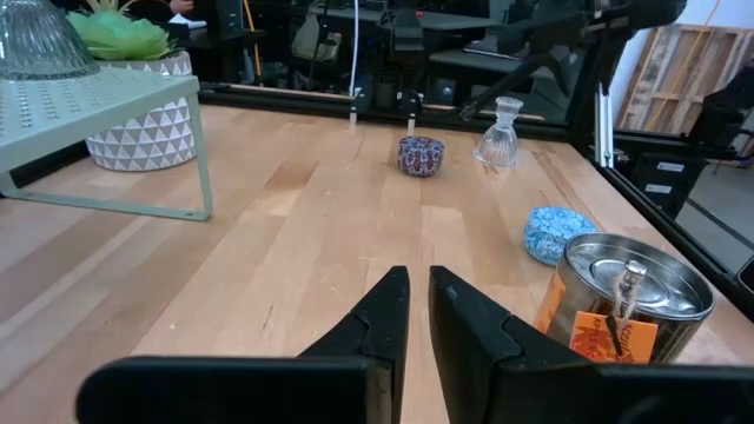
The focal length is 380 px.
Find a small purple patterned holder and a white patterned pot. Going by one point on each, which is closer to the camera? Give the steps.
Small purple patterned holder: pixel (420, 148), depth ≈ 50.7 cm
White patterned pot: pixel (145, 145), depth ≈ 45.4 cm
Comparison: 45.4 < 50.7
Closer: white patterned pot
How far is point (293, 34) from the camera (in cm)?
284.6
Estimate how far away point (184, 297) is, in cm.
29.7
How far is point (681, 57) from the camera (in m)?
3.288
